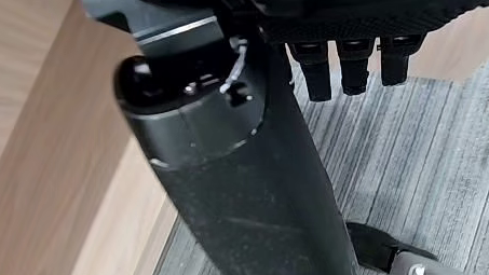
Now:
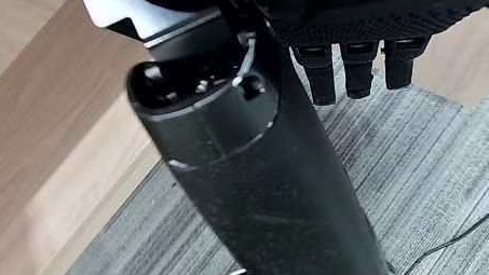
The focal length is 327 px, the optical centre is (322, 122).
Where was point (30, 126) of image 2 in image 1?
[36, 229]
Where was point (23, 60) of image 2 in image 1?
[8, 165]
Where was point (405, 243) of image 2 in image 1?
[439, 229]
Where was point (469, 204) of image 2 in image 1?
[488, 173]
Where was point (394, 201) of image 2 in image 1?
[416, 192]
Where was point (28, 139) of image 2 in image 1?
[38, 242]
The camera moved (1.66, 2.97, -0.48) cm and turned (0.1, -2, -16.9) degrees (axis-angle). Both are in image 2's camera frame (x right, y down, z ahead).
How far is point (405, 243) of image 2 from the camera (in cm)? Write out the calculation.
In image 1: (439, 229)
Lens distortion: small
With the camera's turn undone = (439, 229) rotated by (-0.1, 2, 16.9) degrees = (415, 262)
Parallax in y = 262 − 243 = 19 px
Pixels from centre = 262 − 122 = 140 px
Depth = (focal length × move down − pixels from centre × move ahead) ÷ parallax = (327 × 2.97 − 140 × (-0.48)) ÷ 19 = (971.19 − (-67.2)) ÷ 19 = 1038.39 ÷ 19 = 54.7 cm
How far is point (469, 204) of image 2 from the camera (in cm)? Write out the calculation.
In image 1: (488, 173)
Lens distortion: small
With the camera's turn undone = (488, 173) rotated by (-0.1, 2, 16.9) degrees = (480, 223)
Parallax in y = 223 − 204 = 19 px
Pixels from centre = 223 − 122 = 101 px
Depth = (focal length × move down − pixels from centre × move ahead) ÷ parallax = (327 × 2.97 − 101 × (-0.48)) ÷ 19 = (971.19 − (-48.48)) ÷ 19 = 1019.67 ÷ 19 = 53.7 cm
